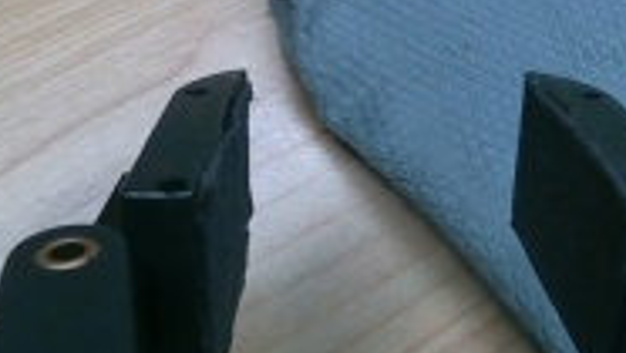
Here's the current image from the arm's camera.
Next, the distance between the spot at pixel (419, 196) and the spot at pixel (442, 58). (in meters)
About 0.031m, straight-line.
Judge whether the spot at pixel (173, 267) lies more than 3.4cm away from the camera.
yes
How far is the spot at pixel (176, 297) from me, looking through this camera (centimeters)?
Its depth is about 7.5cm.
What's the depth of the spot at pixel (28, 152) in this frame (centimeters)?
Roughly 13.4cm.
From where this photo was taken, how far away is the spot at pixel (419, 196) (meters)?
Estimated at 0.133m.
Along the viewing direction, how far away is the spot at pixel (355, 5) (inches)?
Estimated at 5.8in.
